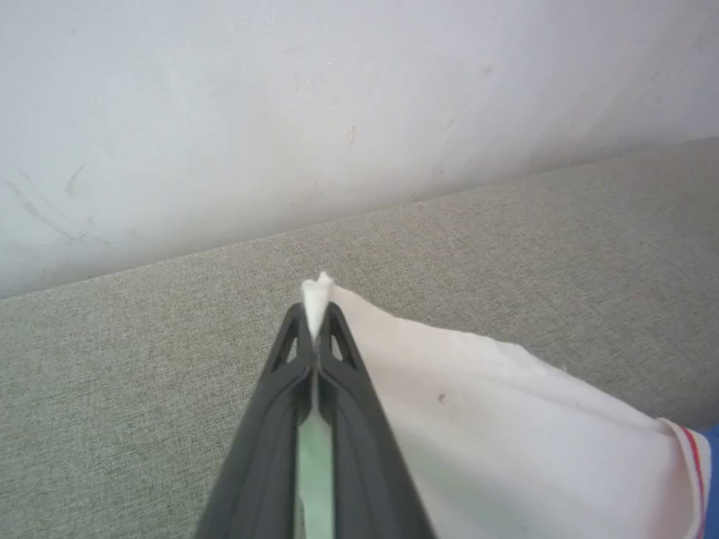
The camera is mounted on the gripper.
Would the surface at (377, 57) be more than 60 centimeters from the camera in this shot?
No.
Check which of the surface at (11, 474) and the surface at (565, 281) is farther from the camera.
The surface at (565, 281).
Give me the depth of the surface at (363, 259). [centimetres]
24 centimeters.
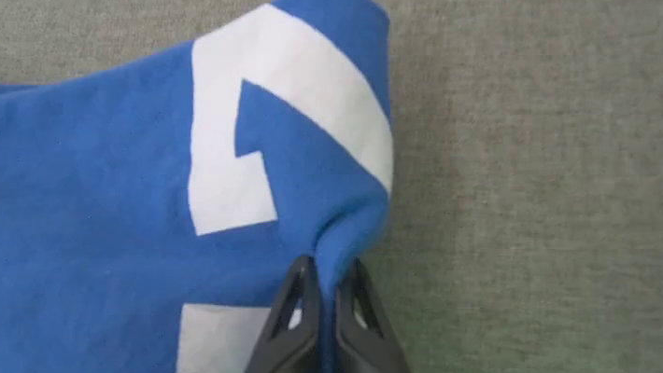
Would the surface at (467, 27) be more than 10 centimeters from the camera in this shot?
Yes.
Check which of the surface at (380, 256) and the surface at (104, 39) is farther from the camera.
The surface at (104, 39).
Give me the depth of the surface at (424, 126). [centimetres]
14 centimeters.
